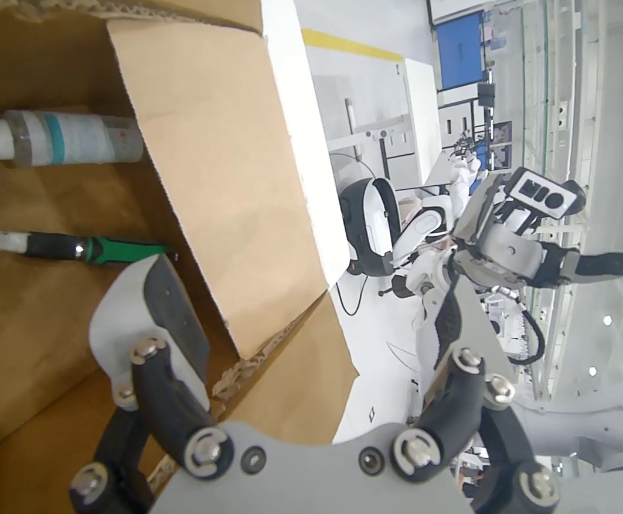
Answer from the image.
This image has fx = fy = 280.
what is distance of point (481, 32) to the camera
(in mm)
4822 millimetres.
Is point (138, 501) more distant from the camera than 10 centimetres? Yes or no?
No.
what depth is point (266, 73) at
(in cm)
21.9 centimetres.
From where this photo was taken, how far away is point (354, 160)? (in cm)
239.4 centimetres.
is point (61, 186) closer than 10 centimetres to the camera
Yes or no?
No.
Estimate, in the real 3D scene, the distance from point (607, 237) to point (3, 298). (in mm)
7583 millimetres.
